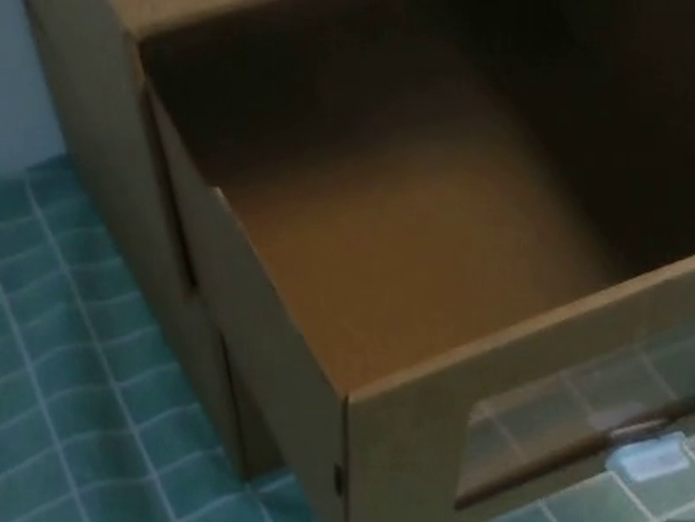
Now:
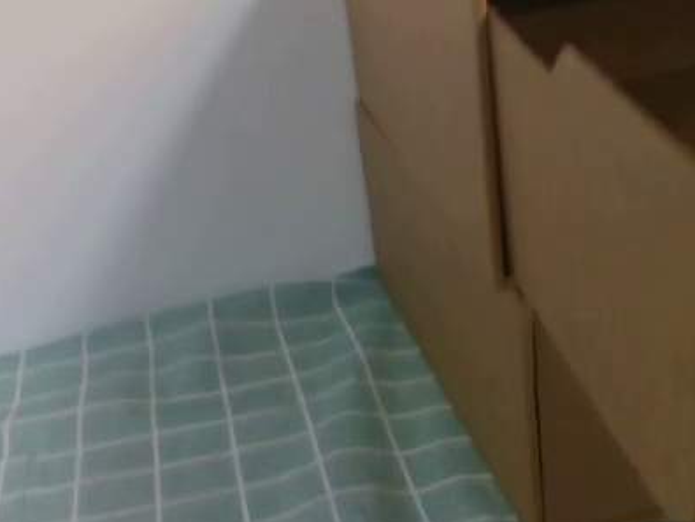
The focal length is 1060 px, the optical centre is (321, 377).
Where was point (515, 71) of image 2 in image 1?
[176, 159]
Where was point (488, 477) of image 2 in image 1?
[197, 406]
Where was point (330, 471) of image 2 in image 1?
[55, 417]
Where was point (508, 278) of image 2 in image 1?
[194, 288]
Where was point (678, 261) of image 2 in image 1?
[315, 413]
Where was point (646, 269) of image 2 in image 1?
[295, 394]
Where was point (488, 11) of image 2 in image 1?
[147, 83]
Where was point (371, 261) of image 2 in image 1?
[61, 149]
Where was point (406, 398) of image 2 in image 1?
[117, 321]
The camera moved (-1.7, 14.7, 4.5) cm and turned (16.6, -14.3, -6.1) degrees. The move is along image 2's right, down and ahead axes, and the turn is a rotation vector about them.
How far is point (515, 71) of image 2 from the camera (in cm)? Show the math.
In image 1: (176, 159)
Lens distortion: small
Corrected for the turn = (176, 159) rotated by (-16.6, 14.3, 6.1) degrees = (451, 471)
Parallax in y = 471 − 71 = 400 px
Pixels from centre = 471 − 377 = 94 px
Depth = (focal length × move down − pixels from centre × move ahead) / parallax = (1060 × 14.7 − 94 × 4.5) / 400 = (15582 − 423) / 400 = 15159 / 400 = 37.9 cm
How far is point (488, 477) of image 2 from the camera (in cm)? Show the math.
In image 1: (197, 406)
Lens distortion: small
Corrected for the turn = (197, 406) rotated by (-16.6, 14.3, 6.1) degrees = (445, 726)
Parallax in y = 726 − 477 = 249 px
Pixels from centre = 726 − 377 = 349 px
Depth = (focal length × move down − pixels from centre × move ahead) / parallax = (1060 × 14.7 − 349 × 4.5) / 249 = (15582 − 1570.5) / 249 = 14011.5 / 249 = 56.3 cm
